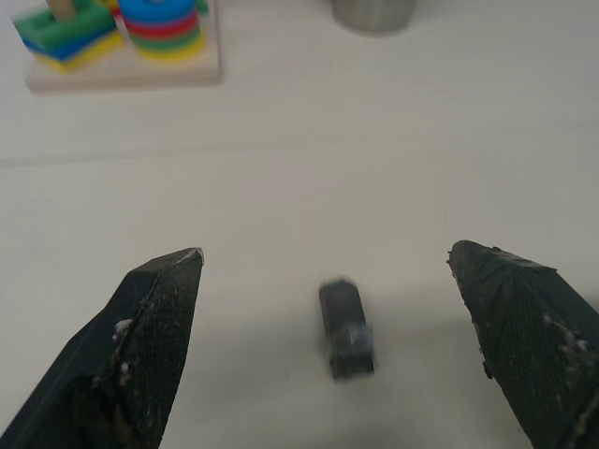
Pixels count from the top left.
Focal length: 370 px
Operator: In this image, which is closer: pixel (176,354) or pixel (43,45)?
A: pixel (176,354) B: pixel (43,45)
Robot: A
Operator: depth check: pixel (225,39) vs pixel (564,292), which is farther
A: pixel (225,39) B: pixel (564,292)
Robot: A
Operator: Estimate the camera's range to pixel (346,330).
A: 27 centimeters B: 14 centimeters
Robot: B
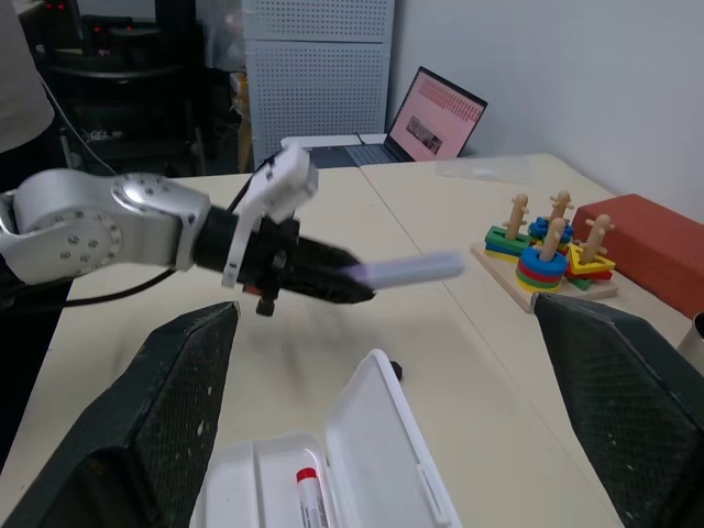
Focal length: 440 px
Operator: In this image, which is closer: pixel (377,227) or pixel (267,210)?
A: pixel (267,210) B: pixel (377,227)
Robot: A
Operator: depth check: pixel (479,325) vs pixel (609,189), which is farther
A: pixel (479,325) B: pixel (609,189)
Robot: B
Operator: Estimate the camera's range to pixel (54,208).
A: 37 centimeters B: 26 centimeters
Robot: B
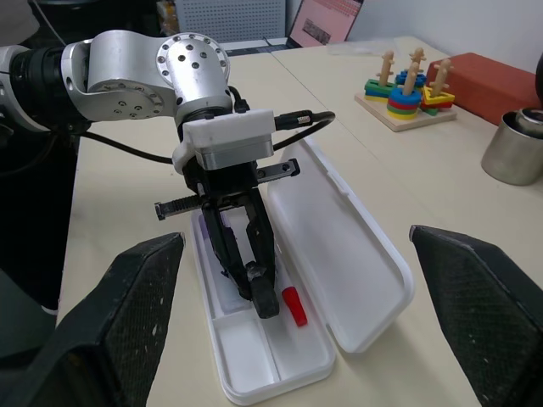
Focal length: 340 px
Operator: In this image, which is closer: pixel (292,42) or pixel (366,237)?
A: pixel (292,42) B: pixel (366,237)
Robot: B
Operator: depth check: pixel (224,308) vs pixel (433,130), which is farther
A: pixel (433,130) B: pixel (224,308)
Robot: A
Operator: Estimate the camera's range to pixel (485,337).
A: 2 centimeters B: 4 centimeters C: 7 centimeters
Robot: C
